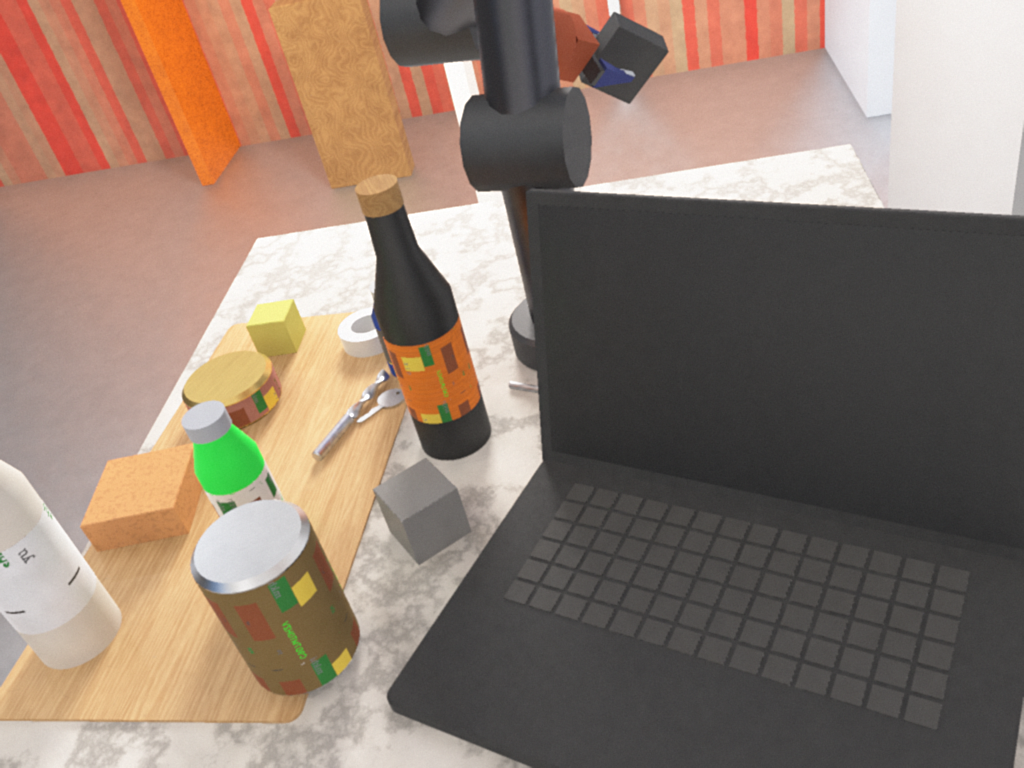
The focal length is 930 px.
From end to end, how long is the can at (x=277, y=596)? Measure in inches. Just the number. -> 5.0
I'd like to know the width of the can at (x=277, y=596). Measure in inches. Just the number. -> 2.8
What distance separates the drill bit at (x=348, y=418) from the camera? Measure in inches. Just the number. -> 31.7
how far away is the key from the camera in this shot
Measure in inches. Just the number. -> 32.4
